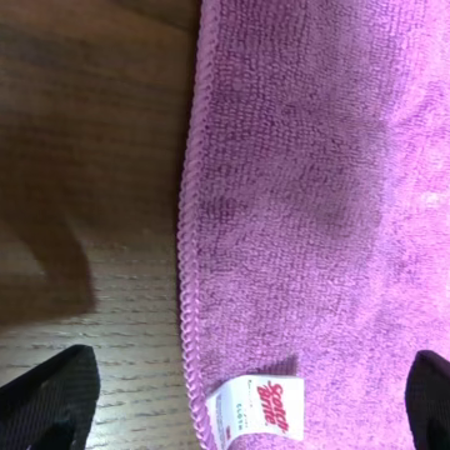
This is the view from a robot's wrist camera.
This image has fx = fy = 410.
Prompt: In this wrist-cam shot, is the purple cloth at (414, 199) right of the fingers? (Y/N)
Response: Y

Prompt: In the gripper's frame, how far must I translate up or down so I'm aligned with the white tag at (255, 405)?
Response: down 3.6 centimeters

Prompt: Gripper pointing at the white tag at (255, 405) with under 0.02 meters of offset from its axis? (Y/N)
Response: N

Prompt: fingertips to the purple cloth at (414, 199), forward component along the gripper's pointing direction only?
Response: 6.7 centimeters

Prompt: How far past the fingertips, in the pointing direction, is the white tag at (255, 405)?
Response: 2.0 centimeters

